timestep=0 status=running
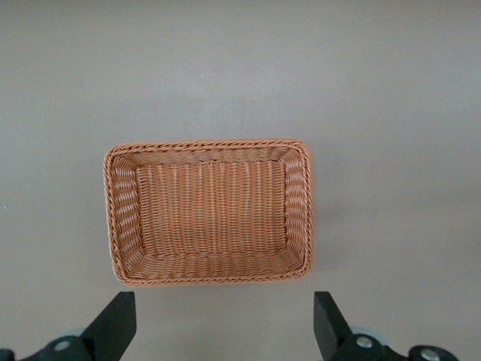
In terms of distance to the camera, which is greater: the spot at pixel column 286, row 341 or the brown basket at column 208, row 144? spot at pixel column 286, row 341
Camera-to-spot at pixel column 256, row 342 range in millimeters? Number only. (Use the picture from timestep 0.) 593
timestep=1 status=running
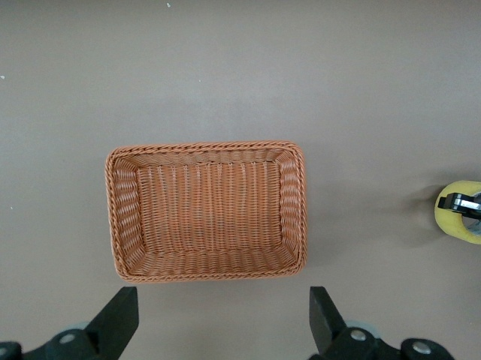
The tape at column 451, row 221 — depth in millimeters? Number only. 538
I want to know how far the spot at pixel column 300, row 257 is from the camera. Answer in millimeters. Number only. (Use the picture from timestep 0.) 526
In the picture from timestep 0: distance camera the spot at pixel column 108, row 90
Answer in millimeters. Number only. 542
